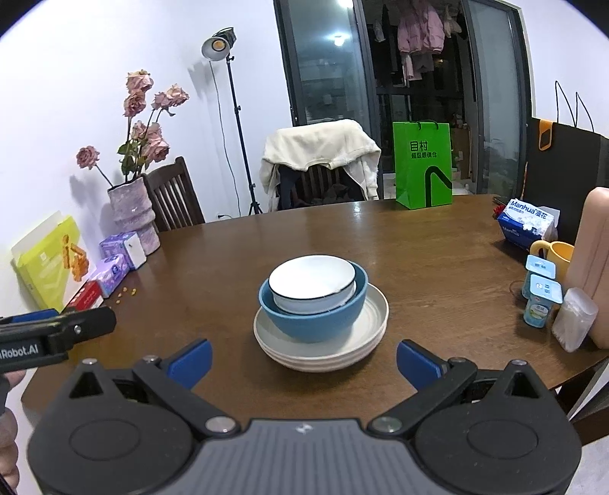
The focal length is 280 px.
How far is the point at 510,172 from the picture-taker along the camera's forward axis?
2188mm

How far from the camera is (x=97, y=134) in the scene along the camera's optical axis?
2.180 feet

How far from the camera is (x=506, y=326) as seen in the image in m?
0.37

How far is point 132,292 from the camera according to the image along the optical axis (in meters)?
0.62

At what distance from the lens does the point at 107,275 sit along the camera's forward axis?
616 mm

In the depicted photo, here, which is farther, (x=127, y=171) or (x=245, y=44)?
(x=245, y=44)

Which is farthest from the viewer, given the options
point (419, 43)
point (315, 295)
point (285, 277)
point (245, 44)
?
point (419, 43)

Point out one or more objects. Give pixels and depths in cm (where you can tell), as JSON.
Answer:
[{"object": "yellow box", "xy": [50, 263]}, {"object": "tissue box", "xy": [527, 223], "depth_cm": 48.6}, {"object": "yellow mug", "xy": [556, 255]}, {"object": "brown table", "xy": [419, 267], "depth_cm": 55.5}, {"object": "white bowl", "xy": [312, 284], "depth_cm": 35.5}, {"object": "blue bowl", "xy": [314, 318], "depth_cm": 32.6}]

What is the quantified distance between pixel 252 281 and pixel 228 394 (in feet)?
0.93

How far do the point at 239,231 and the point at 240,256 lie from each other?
0.18m

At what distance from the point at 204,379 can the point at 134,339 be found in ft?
0.67

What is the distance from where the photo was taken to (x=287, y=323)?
0.34 metres

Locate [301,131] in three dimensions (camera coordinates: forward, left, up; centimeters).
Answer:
(145.4, 1.8, 80.1)

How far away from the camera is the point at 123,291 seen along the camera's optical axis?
634 millimetres

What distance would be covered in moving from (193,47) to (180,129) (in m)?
0.76

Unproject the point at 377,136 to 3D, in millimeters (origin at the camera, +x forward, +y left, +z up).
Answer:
(2055, -588, 1121)

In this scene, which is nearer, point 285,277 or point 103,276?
point 285,277

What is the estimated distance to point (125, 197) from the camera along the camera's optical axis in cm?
69.1
